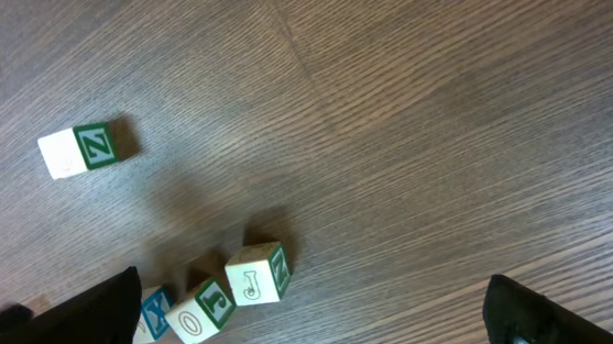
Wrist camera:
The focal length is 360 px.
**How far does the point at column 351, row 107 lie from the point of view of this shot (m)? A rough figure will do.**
0.22 m, roughly.

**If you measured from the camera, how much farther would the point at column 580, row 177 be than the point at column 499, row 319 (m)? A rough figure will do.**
Around 0.11 m, I think.

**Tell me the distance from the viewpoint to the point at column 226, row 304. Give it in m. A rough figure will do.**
0.26 m or so.

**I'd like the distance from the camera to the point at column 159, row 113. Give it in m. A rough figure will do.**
Roughly 0.24 m.

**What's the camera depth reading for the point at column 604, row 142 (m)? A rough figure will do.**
About 0.19 m from the camera.

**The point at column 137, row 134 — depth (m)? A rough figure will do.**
The point at column 137, row 134 sits about 0.25 m away.

